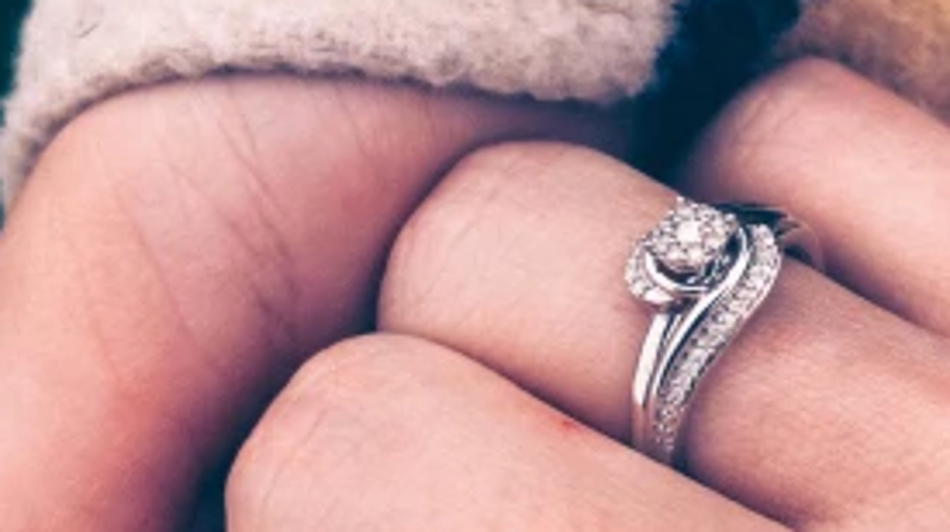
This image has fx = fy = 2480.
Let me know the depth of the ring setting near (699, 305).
16.9 centimeters

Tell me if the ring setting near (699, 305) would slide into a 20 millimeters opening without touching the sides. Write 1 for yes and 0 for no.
1

